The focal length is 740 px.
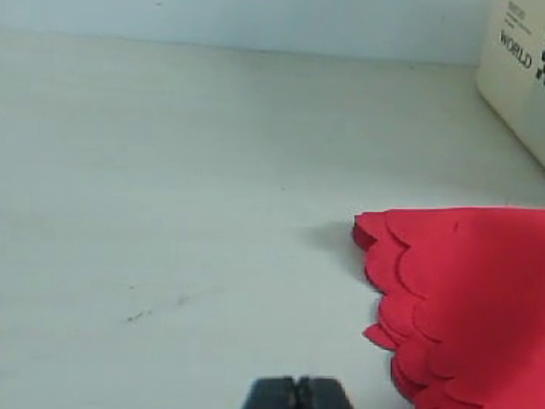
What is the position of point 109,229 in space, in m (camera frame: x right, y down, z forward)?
(-0.093, 0.014, 0.431)

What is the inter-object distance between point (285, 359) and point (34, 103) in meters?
0.30

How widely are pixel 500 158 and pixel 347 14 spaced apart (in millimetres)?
197

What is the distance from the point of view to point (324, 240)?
1.444 feet

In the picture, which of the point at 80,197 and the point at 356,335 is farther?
the point at 80,197

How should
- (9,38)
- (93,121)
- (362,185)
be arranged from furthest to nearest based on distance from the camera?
1. (9,38)
2. (93,121)
3. (362,185)

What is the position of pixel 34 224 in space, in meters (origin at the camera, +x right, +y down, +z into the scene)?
(-0.135, 0.012, 0.427)

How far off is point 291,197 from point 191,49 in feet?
0.77

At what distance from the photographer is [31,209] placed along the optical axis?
0.44 m

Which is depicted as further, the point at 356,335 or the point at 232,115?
the point at 232,115

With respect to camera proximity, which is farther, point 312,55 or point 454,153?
point 312,55

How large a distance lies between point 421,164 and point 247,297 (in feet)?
0.64

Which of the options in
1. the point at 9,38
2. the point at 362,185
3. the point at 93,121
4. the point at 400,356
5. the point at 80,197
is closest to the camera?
the point at 400,356

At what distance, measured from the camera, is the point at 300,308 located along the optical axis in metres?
0.39

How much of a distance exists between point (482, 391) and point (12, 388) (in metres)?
0.21

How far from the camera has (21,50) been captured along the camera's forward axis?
617 mm

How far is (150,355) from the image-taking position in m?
0.35

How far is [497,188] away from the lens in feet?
1.67

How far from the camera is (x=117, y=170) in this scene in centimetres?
48.3

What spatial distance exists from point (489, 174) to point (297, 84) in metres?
0.18

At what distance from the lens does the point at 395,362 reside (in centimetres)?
35.7

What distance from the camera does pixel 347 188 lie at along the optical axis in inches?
19.31

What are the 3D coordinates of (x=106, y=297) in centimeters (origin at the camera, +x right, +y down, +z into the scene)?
(-8.5, 4.8, 38.2)
